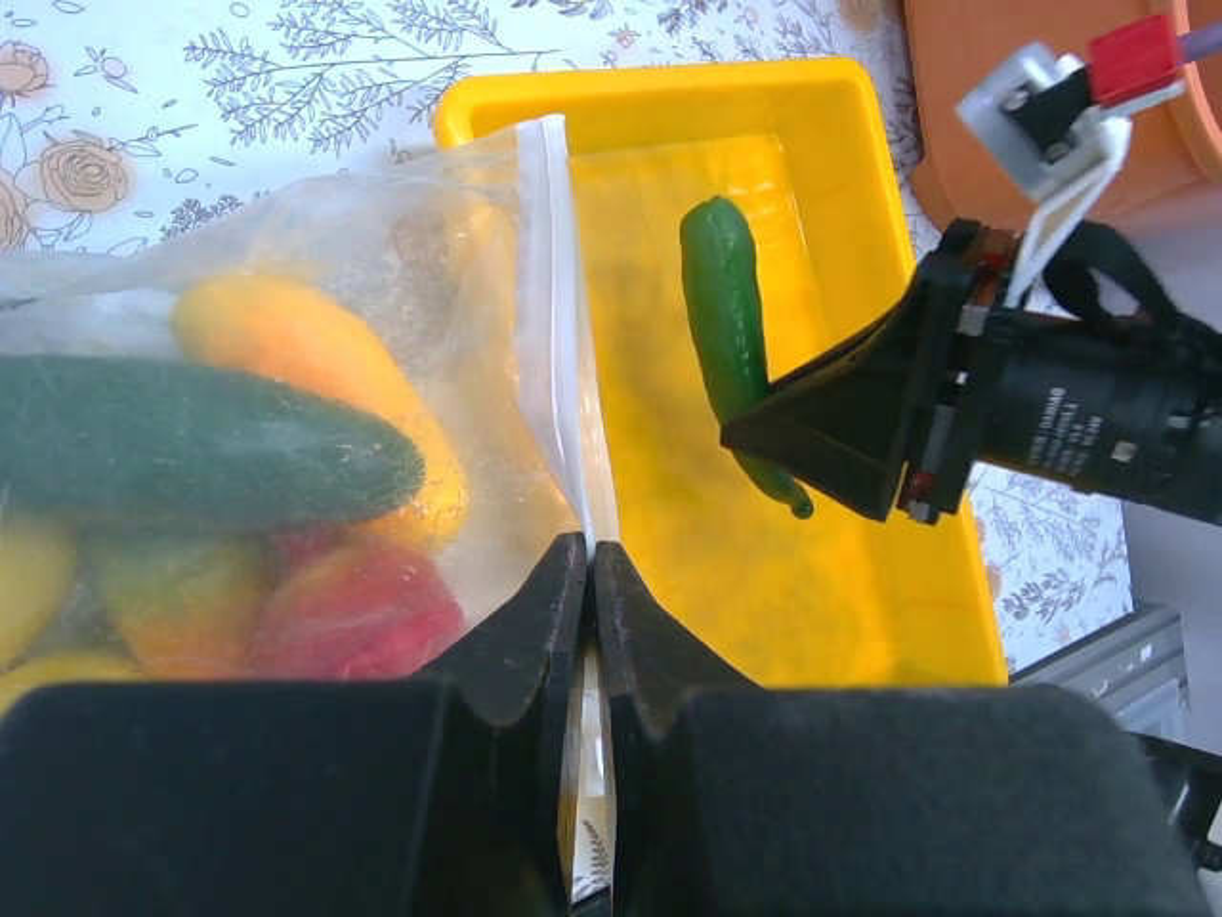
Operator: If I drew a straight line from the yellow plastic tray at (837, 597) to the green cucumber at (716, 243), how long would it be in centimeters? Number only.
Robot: 23.9
